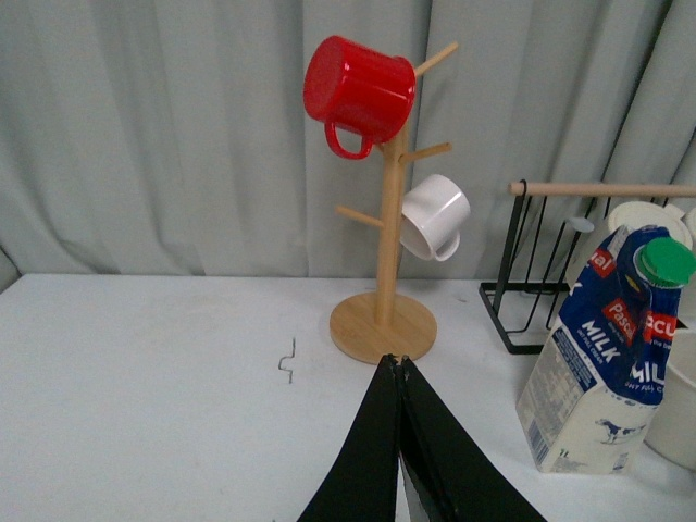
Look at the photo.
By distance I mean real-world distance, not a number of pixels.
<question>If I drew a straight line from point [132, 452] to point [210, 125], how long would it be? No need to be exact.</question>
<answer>approximately 0.33 m</answer>
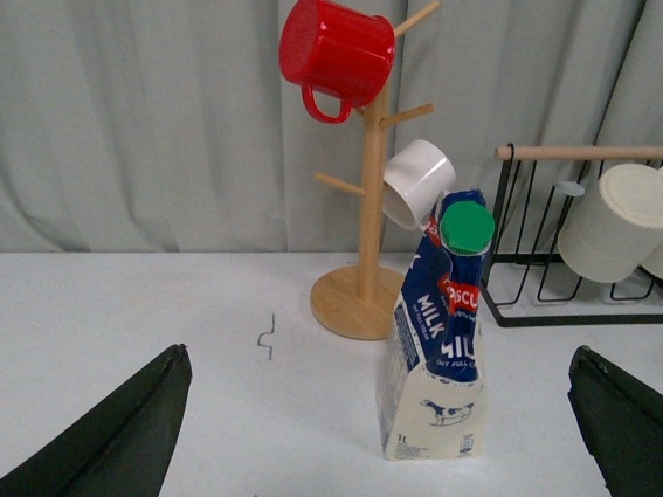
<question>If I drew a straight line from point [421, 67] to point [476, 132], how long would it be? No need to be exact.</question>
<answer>approximately 0.10 m</answer>
